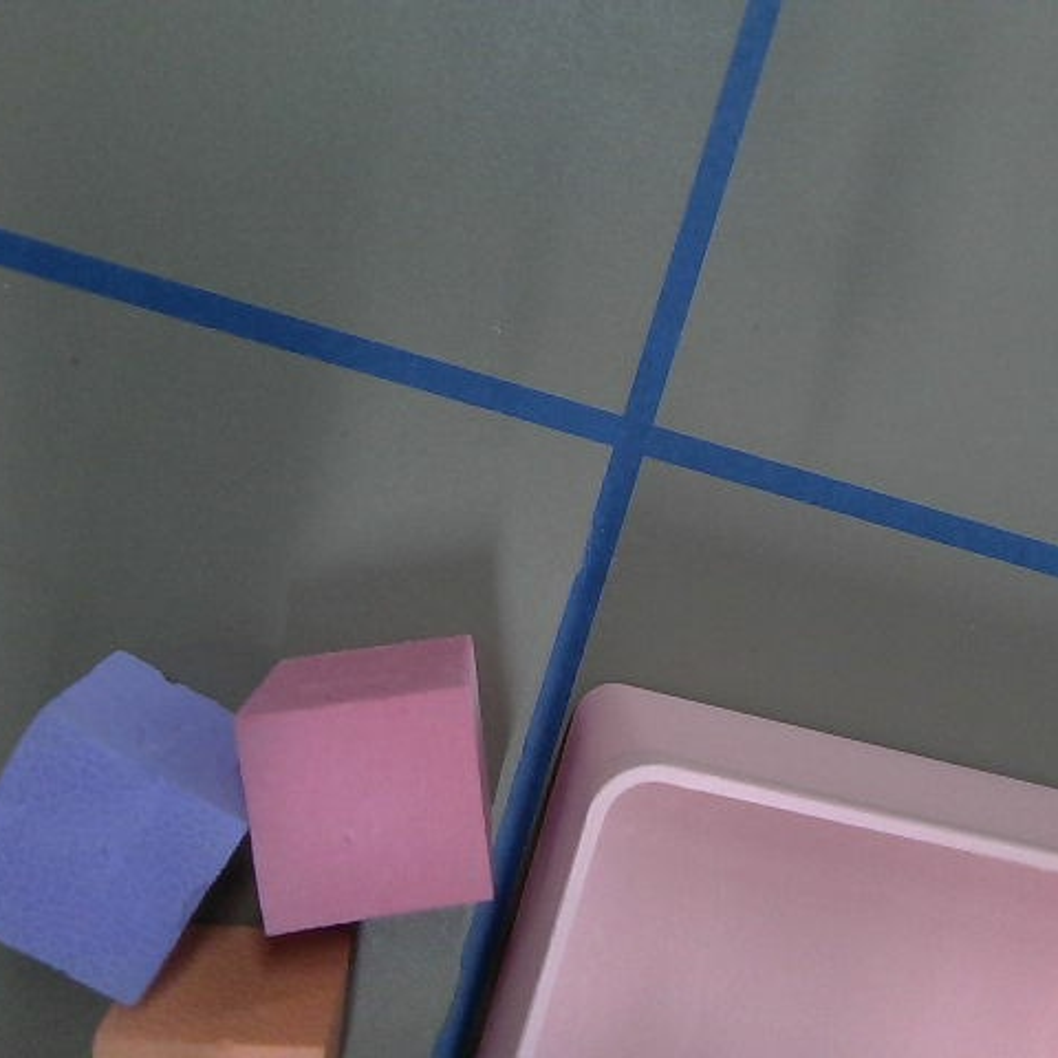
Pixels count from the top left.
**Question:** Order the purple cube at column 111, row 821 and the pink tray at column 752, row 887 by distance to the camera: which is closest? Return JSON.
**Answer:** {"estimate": "purple cube"}

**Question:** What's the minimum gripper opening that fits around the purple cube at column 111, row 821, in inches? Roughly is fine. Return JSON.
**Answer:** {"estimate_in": 2}

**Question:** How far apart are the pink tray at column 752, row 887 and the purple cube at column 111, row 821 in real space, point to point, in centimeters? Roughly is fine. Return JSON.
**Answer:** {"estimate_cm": 20}

